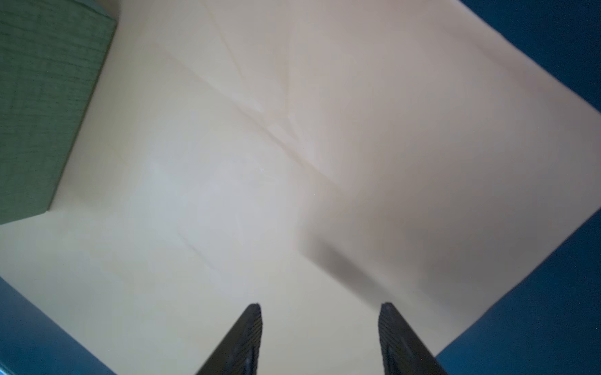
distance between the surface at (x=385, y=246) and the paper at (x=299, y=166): 5.8cm
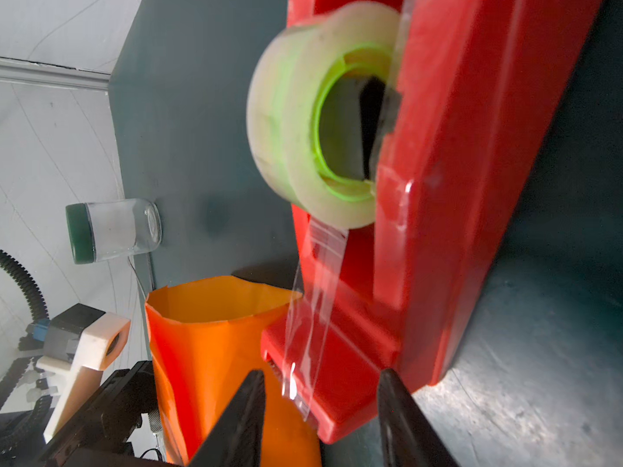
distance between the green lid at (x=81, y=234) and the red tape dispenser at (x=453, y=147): 50.1cm
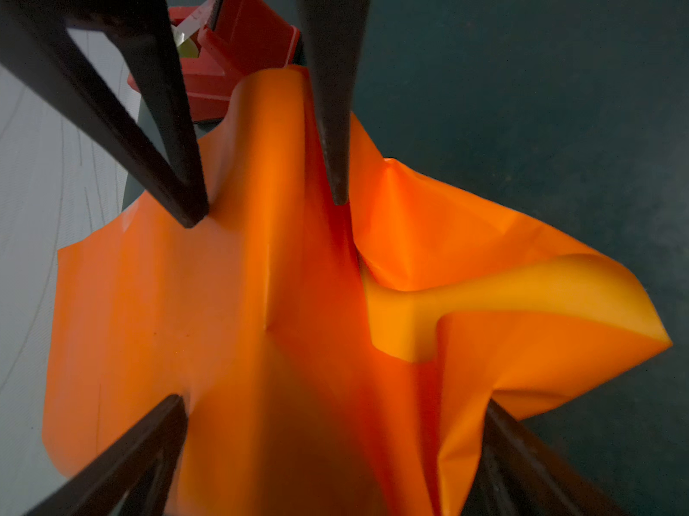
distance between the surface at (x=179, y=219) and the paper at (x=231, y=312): 3.8cm
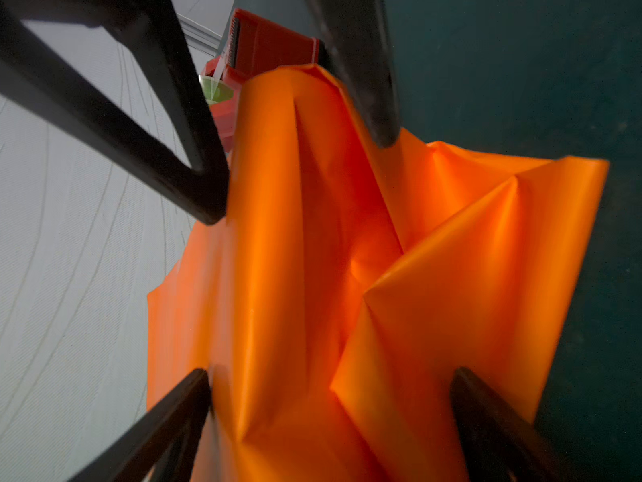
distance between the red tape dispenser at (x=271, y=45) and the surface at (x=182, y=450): 20.1cm
